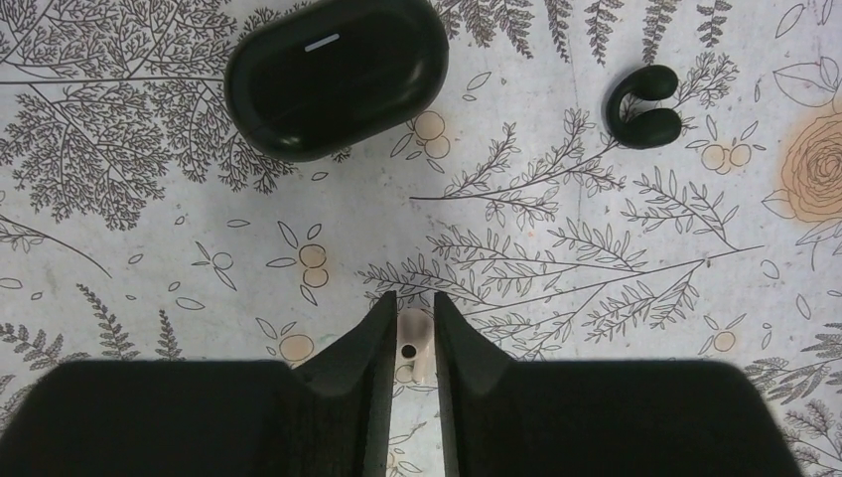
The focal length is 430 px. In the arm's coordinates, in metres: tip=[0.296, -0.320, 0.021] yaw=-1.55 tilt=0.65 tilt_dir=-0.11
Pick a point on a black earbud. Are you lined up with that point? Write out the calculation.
Black earbud: at (653, 129)
Spot straight below the gripper: (414, 287)
Offset right in the image ≈ 0.077 m
Offset up in the image ≈ 0.056 m
Image right, in the arm's axes = (cos(yaw), sin(yaw)) = (cos(-1.55), sin(-1.55)) = (0.021, -1.000)
Image up, in the arm's axes = (-sin(yaw), cos(yaw)) = (1.000, 0.021)
Move = offset right · image right + offset up · image up = 0.077 · (0.021, -1.000) + 0.056 · (1.000, 0.021) = (0.058, -0.076) m
Target = tip + move = (0.296, -0.320) + (0.058, -0.076) = (0.354, -0.396) m
Length of the move = √(0.058² + (-0.076)²) = 0.096 m
Lined up (within 0.02 m)? 0.096 ≥ 0.02, so no
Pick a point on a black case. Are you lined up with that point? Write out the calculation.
Black case: at (335, 75)
Spot straight below the gripper: (414, 287)
Offset right in the image ≈ -0.025 m
Offset up in the image ≈ 0.070 m
Image right, in the arm's axes = (cos(yaw), sin(yaw)) = (cos(-1.55), sin(-1.55)) = (0.021, -1.000)
Image up, in the arm's axes = (-sin(yaw), cos(yaw)) = (1.000, 0.021)
Move = offset right · image right + offset up · image up = -0.025 · (0.021, -1.000) + 0.070 · (1.000, 0.021) = (0.069, 0.026) m
Target = tip + move = (0.296, -0.320) + (0.069, 0.026) = (0.365, -0.294) m
Length of the move = √(0.069² + 0.026²) = 0.074 m
Lined up (within 0.02 m)? 0.074 ≥ 0.02, so no
